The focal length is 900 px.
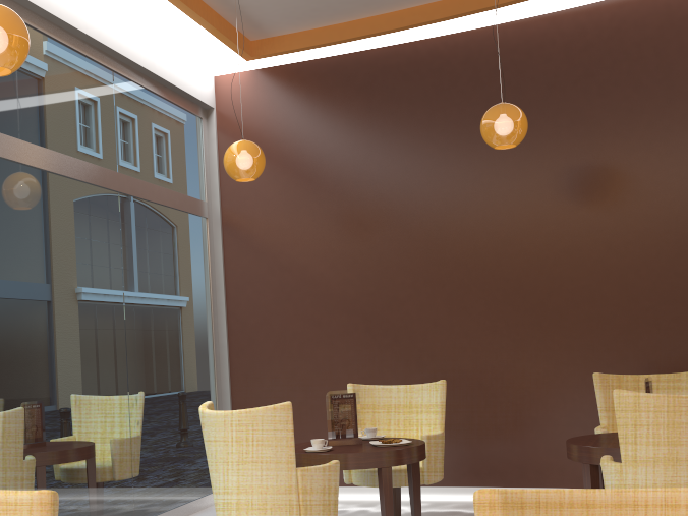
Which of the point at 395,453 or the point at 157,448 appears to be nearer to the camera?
the point at 395,453

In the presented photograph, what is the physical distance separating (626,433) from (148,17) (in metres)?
4.75

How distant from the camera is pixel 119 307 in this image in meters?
6.36

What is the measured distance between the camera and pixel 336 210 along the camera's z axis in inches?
307

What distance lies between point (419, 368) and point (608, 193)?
2004mm

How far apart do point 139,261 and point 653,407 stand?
403 centimetres

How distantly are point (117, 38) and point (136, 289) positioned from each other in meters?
1.83

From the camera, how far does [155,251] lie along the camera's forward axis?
698 cm

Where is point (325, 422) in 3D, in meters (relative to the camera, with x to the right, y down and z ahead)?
(-0.16, 1.41, 7.68)

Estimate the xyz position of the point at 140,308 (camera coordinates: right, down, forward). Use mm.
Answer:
(-1521, 380, 6670)

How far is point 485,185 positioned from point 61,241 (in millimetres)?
3434

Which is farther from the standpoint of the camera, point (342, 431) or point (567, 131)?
point (567, 131)

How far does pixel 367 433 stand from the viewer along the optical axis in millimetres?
5734

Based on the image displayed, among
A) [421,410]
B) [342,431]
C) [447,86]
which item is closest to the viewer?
[342,431]

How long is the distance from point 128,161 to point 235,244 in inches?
63.0

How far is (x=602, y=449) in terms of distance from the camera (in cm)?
475

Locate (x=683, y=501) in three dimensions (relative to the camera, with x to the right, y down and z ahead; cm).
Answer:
(59, 43, 160)

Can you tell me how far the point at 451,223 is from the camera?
24.6 feet

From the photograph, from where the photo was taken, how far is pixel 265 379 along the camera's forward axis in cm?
786

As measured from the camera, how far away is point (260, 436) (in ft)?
14.7

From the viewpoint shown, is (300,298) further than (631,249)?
Yes

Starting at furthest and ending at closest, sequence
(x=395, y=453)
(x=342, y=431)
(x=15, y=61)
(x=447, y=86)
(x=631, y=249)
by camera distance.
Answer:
(x=447, y=86) > (x=631, y=249) > (x=342, y=431) > (x=395, y=453) > (x=15, y=61)

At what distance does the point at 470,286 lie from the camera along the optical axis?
7391 millimetres
